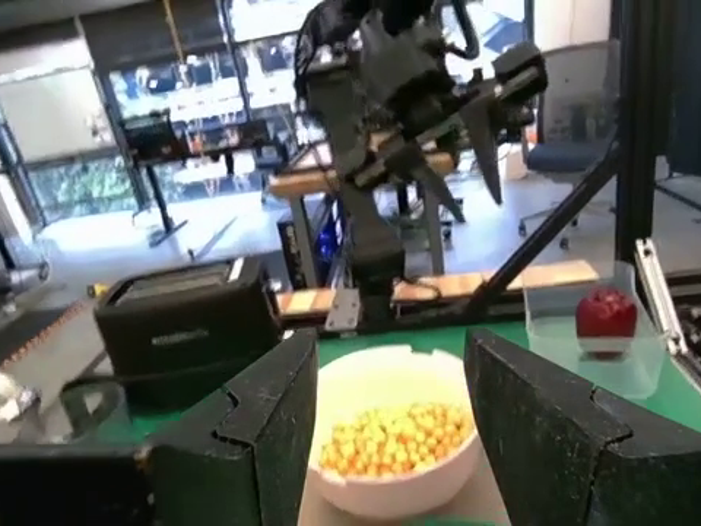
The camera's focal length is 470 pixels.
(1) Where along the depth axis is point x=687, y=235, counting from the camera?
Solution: Around 283.5 centimeters
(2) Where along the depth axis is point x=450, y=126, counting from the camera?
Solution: Around 37.9 centimeters
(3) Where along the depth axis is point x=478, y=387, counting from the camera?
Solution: Around 9.7 centimeters
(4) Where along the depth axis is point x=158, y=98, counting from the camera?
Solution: Around 430.2 centimeters
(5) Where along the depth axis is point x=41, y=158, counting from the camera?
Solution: Around 451.1 centimeters
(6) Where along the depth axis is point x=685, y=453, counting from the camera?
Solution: Around 4.6 centimeters
